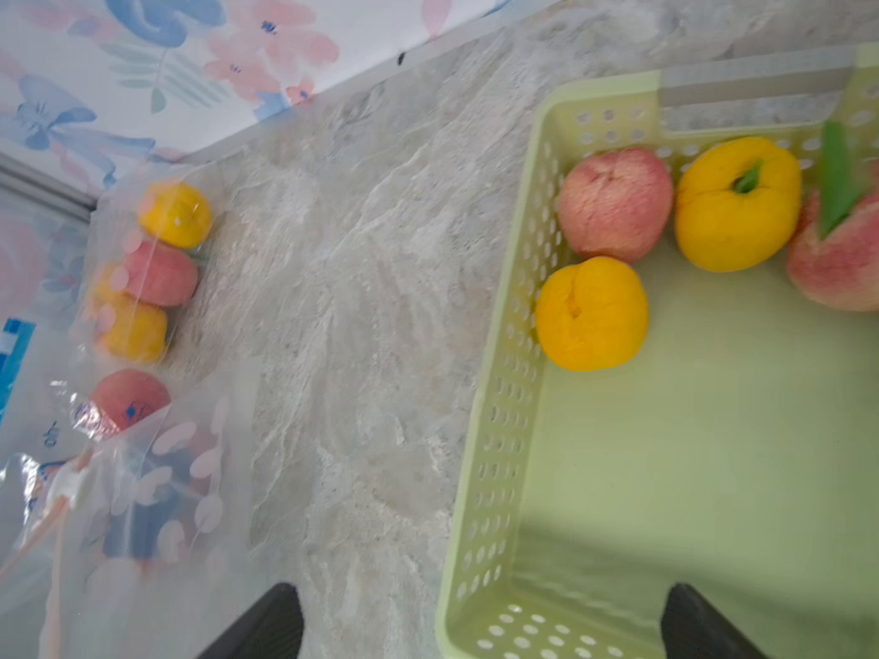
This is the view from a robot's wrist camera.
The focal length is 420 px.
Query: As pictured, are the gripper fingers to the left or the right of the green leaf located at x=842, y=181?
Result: left
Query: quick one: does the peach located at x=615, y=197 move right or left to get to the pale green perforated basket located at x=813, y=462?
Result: right
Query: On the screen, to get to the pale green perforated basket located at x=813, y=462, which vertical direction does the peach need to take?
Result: down
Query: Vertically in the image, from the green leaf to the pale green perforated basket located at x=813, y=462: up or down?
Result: down
